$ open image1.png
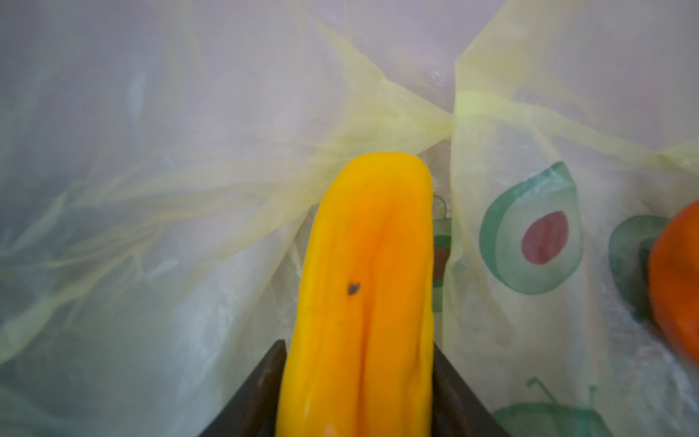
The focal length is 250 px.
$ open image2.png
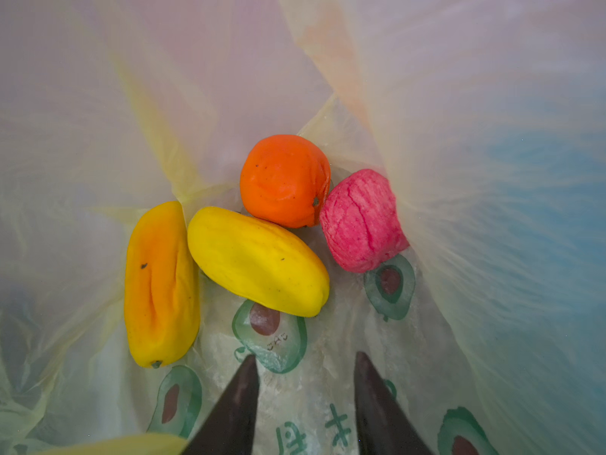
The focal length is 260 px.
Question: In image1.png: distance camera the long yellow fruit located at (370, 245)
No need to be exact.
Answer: 8 cm

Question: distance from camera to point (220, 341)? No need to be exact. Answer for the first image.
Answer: 11 cm

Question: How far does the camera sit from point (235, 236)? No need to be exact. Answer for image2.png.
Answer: 18 cm

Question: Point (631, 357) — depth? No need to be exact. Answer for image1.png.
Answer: 10 cm

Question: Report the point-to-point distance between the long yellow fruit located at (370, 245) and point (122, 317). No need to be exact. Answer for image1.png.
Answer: 13 cm

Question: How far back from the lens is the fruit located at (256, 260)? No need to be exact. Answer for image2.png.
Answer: 18 cm

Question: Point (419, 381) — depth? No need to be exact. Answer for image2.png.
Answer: 18 cm

